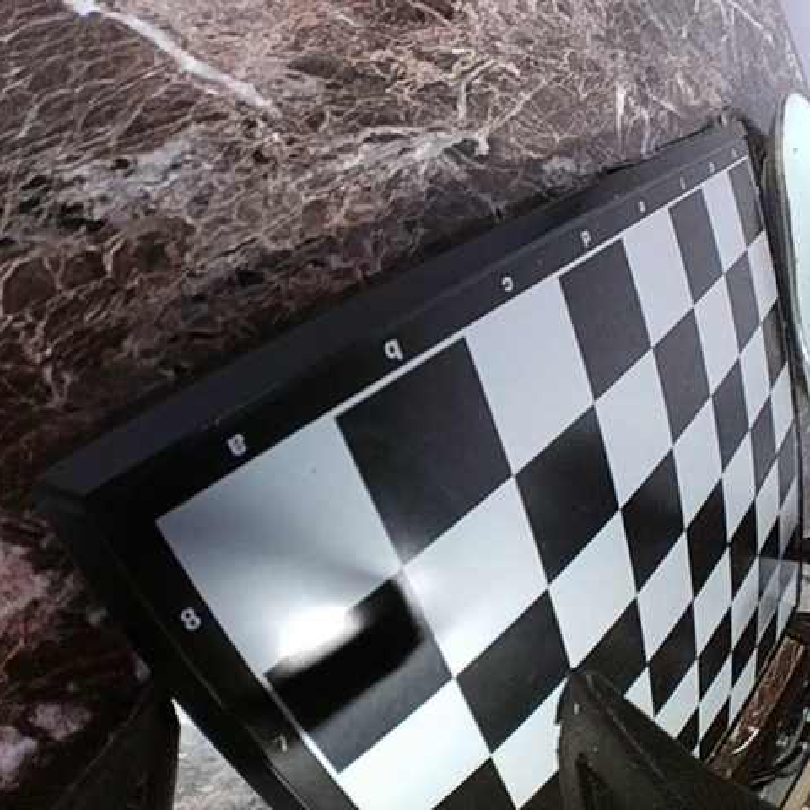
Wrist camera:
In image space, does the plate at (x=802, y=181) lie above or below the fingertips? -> above
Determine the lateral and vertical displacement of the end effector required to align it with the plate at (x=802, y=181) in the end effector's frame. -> right: 274 mm and up: 107 mm
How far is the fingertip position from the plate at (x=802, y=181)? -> 380 mm
